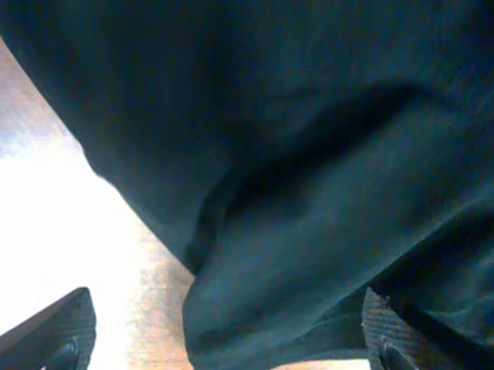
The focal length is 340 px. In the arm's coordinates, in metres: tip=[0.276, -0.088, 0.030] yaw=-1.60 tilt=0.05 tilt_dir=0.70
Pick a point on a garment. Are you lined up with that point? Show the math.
Garment: at (318, 135)
Where the gripper would land: (232, 242)
Gap right in the image ≈ 0.029 m
Gap up in the image ≈ 0.040 m
Image right, in the arm's axes = (cos(yaw), sin(yaw)) = (cos(-1.60), sin(-1.60)) = (-0.029, -1.000)
Image up, in the arm's axes = (-sin(yaw), cos(yaw)) = (1.000, -0.029)
Move = gap right × image right + gap up × image up = 0.029 × (-0.029, -1.000) + 0.040 × (1.000, -0.029) = (0.039, -0.030) m
Target = tip + move = (0.276, -0.088) + (0.039, -0.030) = (0.315, -0.118) m
Distance to move = √(0.039² + (-0.030)²) = 0.049 m
Lined up (within 0.02 m)? 0.049 ≥ 0.02, so no
